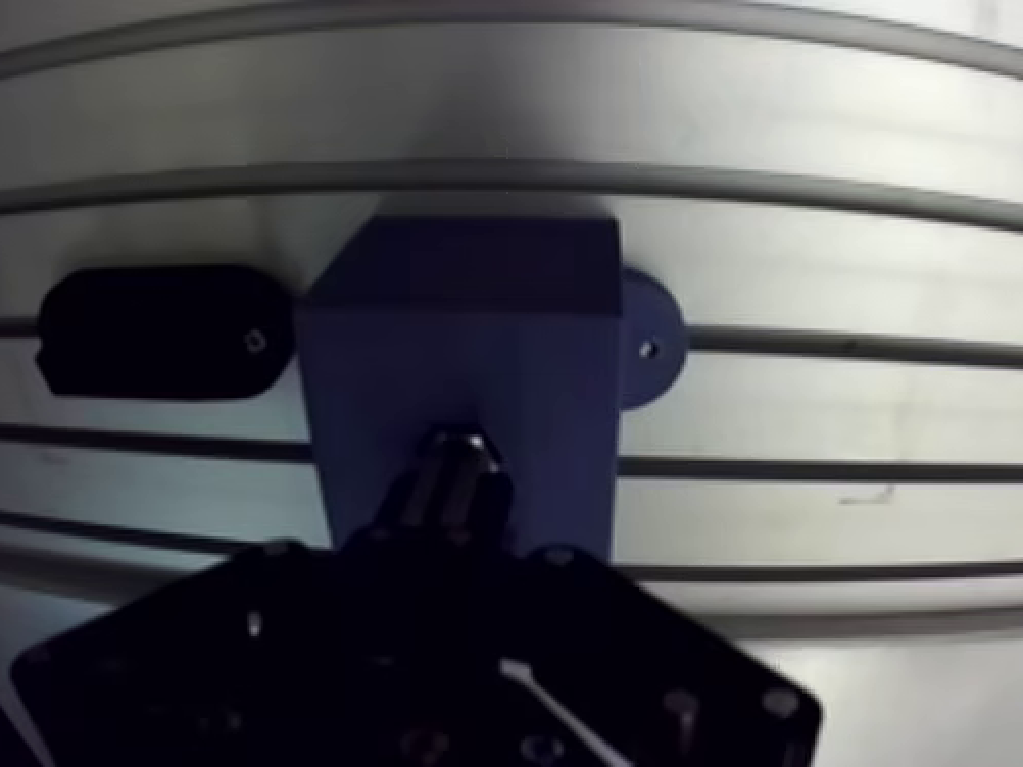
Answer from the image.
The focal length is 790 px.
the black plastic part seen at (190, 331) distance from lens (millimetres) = 229
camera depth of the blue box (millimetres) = 168
